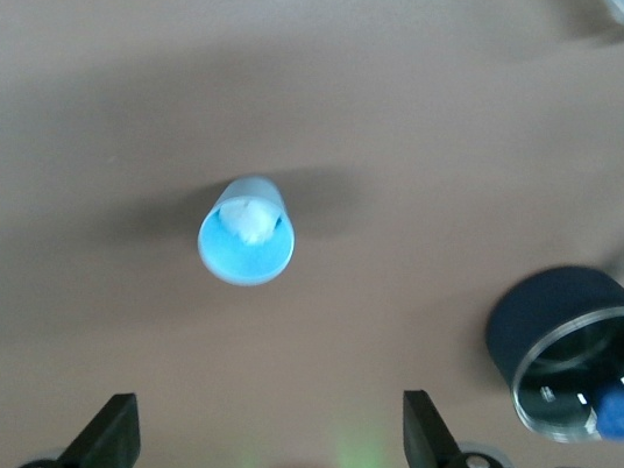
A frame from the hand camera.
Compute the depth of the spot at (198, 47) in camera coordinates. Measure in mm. 369mm
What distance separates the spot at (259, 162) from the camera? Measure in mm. 418mm
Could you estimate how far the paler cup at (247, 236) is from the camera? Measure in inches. 16.7in
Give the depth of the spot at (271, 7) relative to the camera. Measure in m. 0.359m
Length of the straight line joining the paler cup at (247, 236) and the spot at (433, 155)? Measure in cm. 19.0cm
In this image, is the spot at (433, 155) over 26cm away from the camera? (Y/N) Y
